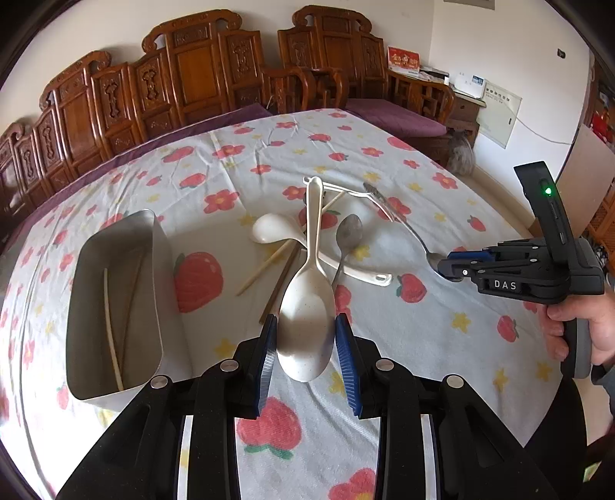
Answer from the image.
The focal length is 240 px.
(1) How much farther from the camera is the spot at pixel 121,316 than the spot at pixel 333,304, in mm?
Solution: About 74mm
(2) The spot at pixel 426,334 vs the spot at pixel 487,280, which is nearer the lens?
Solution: The spot at pixel 487,280
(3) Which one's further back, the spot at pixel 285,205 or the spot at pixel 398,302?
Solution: The spot at pixel 285,205
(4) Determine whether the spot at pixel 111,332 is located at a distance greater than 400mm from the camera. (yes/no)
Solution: No
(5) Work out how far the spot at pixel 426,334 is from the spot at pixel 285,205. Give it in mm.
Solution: About 229mm
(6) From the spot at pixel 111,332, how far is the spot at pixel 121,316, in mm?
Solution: About 25mm
